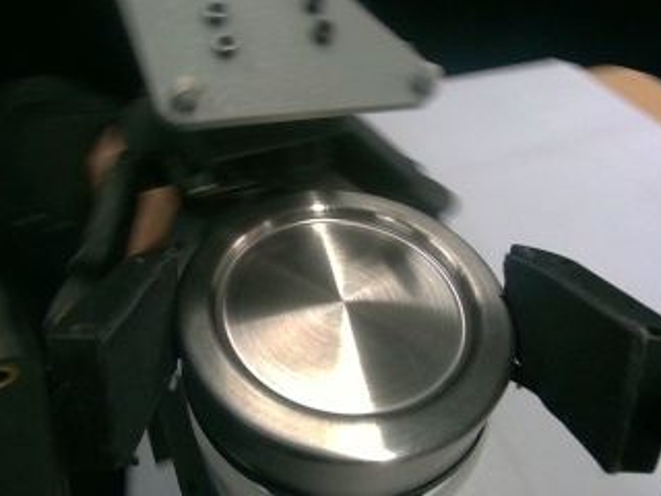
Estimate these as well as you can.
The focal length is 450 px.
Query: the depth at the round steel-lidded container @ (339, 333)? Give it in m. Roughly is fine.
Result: Approx. 0.08 metres
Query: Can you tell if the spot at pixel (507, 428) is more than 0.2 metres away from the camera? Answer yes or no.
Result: Yes
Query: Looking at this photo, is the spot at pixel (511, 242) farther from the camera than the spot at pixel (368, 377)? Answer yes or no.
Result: Yes
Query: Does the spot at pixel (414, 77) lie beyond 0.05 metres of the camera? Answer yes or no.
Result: Yes
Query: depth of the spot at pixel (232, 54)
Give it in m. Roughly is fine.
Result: Approx. 0.09 metres
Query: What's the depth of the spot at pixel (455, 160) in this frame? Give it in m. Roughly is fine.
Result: Approx. 0.43 metres
